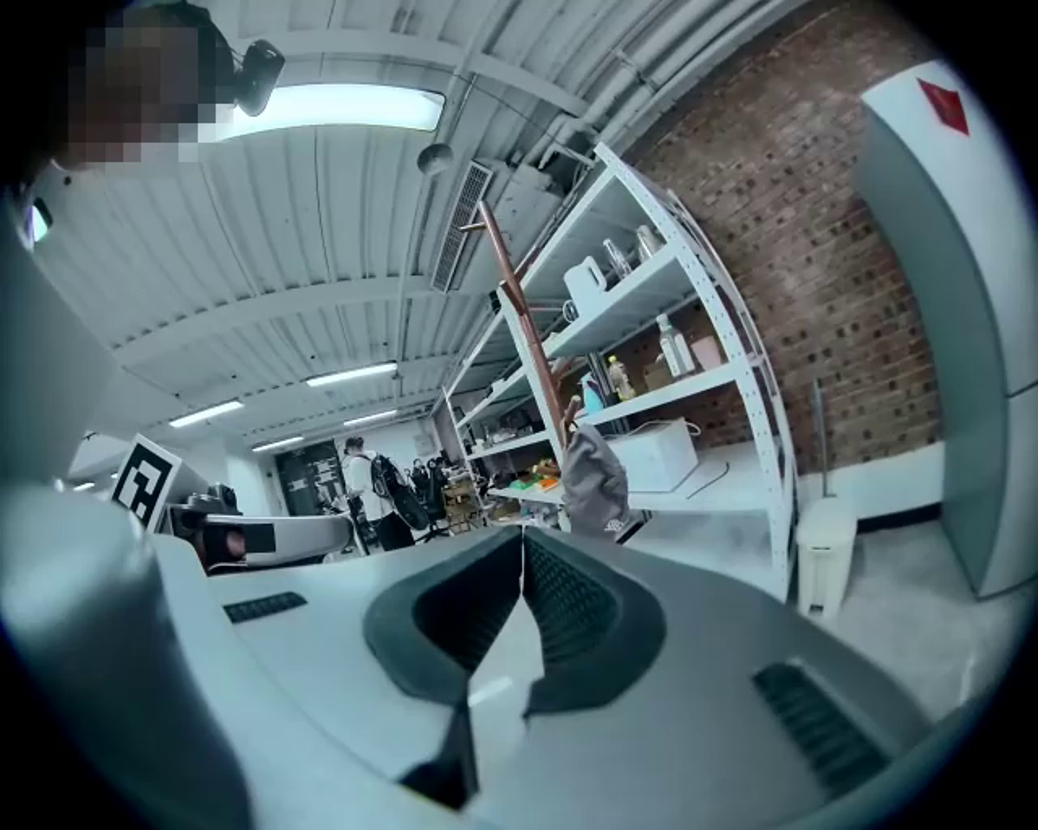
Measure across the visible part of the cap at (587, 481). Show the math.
Actual span ≈ 11.0 cm
Edges: (563, 483), (625, 479)
Apparent span = sqrt((625 - 563)^2 + (483 - 479)^2) = 62 px
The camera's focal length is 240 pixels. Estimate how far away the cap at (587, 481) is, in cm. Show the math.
Depth = focal length * actual span / apparent span = 240 * 11.0 / 62 = 42.6 cm
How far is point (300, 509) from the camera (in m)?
4.29
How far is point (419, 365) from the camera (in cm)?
417.1
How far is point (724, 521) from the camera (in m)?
1.09
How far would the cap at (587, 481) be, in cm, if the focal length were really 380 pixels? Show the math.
Depth = focal length * actual span / apparent span = 380 * 11.0 / 62 = 67.4 cm
